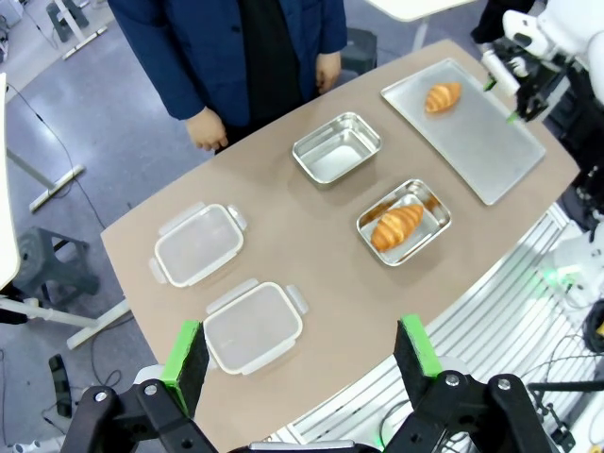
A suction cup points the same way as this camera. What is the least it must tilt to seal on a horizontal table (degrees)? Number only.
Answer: 20
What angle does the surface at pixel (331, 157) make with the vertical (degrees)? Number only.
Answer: 88
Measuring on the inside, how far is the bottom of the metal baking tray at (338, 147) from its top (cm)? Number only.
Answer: 5.2
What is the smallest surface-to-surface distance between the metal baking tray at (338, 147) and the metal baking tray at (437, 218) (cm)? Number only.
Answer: 8.8
